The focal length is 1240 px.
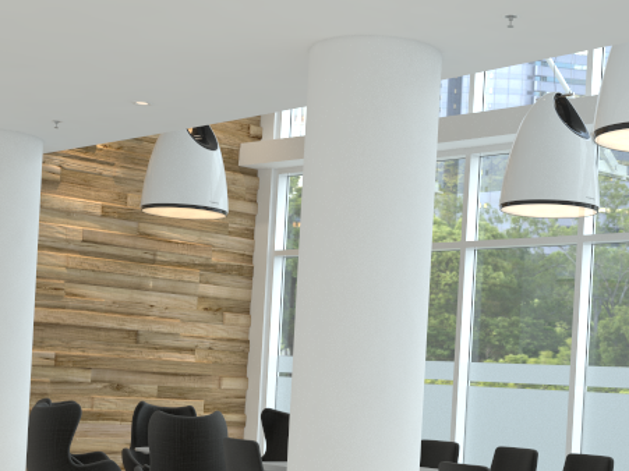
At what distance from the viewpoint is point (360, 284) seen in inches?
230

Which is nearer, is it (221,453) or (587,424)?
(221,453)

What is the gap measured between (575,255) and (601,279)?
0.44 m

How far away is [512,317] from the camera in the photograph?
14048 mm

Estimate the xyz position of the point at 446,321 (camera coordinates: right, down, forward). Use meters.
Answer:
(1.58, 1.02, 14.70)

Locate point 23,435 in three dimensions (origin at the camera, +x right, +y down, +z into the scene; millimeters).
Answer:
(-2088, 1429, 8767)

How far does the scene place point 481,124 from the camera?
14.0 meters

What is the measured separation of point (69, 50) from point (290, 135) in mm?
10349

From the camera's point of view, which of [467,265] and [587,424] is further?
[467,265]

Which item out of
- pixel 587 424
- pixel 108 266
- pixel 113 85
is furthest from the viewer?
pixel 108 266

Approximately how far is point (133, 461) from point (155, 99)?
6.41 meters

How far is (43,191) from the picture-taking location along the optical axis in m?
14.8

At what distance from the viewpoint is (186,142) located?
40.4 feet

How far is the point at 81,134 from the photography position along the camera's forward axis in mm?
8816

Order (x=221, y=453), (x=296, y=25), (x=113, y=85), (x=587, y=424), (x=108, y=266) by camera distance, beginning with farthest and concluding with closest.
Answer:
(x=108, y=266)
(x=587, y=424)
(x=221, y=453)
(x=113, y=85)
(x=296, y=25)

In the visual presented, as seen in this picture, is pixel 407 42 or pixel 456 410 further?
pixel 456 410

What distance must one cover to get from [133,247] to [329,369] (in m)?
9.93

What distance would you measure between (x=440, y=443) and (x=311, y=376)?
5.98 meters

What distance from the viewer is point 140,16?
589cm

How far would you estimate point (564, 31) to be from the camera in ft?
18.9

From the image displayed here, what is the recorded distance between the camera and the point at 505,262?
560 inches

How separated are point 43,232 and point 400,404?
9.60 meters

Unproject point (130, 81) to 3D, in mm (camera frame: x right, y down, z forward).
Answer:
(-1042, -862, 7175)
